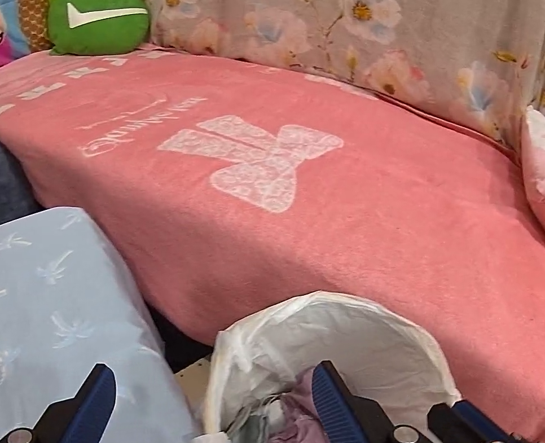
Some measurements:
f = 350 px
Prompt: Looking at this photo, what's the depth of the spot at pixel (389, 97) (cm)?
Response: about 88.1 centimeters

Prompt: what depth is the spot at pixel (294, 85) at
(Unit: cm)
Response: about 81.2 centimeters

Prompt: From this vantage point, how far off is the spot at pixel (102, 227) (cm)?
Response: about 49.5 centimeters

